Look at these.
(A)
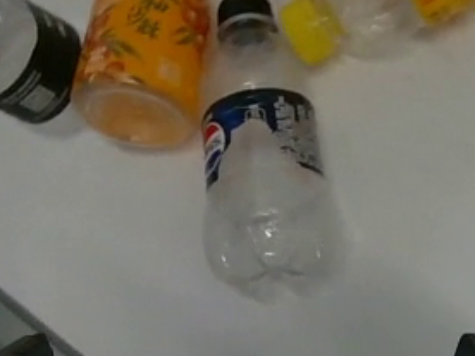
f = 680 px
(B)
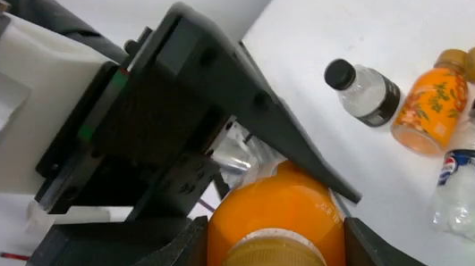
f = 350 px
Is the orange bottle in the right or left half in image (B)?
Right.
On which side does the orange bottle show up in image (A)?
Left.
